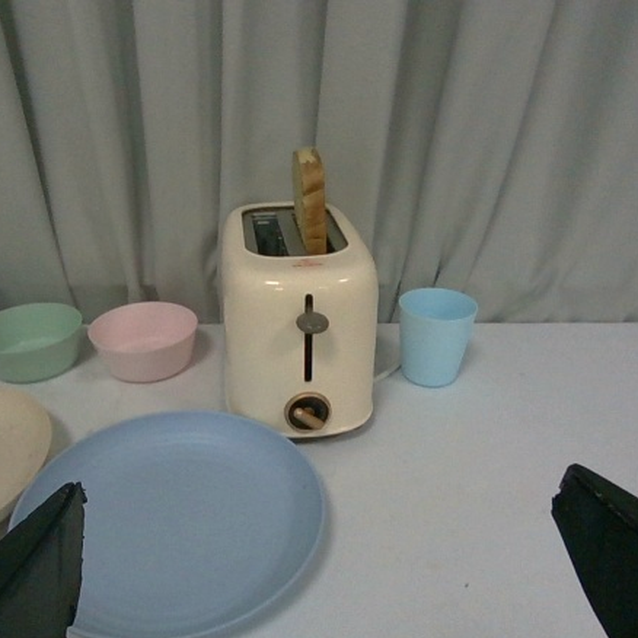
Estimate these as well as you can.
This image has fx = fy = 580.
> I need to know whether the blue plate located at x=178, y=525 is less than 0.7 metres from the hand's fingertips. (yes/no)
Yes
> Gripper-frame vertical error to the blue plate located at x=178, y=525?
Down: 0.255 metres
